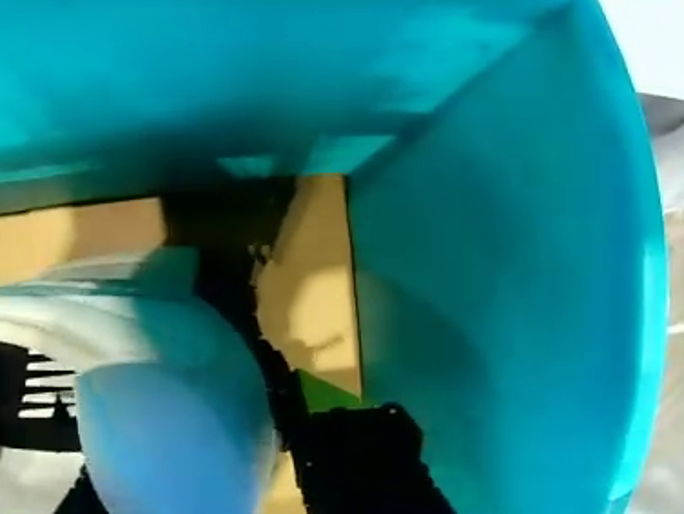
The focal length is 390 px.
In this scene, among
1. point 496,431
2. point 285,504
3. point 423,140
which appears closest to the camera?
point 496,431

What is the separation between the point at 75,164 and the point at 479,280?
4.52 inches

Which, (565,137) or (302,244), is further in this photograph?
(302,244)

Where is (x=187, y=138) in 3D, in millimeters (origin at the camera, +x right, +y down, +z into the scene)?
(-40, -31, 91)

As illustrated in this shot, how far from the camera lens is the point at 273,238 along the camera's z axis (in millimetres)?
161

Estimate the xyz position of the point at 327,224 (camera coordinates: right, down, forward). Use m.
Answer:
(-0.006, -0.014, 0.168)

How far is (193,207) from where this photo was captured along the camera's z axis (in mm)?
151

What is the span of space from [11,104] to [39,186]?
6.6 centimetres

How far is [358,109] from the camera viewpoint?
0.092 meters

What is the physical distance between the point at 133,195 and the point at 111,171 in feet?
0.122

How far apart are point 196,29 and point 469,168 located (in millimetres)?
66

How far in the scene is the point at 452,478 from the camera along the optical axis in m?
0.099

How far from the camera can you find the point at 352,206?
165 mm

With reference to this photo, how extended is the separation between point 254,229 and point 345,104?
8.4 centimetres

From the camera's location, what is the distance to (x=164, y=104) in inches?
2.72

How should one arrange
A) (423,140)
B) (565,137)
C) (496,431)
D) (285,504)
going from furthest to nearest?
(285,504) > (423,140) > (496,431) > (565,137)

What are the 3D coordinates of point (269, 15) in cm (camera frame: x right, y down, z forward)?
(-0.9, -3.5, 4.7)

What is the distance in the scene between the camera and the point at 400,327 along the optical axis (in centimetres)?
13.4

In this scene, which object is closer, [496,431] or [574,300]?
[574,300]

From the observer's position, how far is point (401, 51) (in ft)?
0.212

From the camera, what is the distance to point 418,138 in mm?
107

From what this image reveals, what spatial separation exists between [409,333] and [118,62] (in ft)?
0.372

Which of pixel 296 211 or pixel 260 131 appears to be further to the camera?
pixel 296 211
